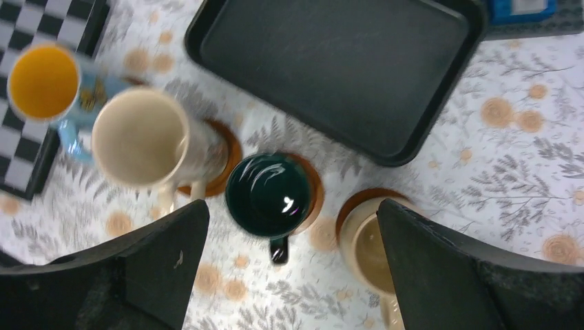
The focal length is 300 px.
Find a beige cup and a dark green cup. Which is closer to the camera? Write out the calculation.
Beige cup: pixel (159, 150), depth ≈ 31.3 cm
Dark green cup: pixel (268, 197), depth ≈ 38.3 cm
Compare the depths: 31.3 < 38.3
Closer: beige cup
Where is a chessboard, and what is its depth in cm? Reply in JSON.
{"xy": [65, 22], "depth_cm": 42.3}
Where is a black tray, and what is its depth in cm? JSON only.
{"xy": [355, 63], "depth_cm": 39.5}
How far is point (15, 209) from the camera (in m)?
0.434
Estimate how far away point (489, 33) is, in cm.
37.4
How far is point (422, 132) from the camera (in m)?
0.362
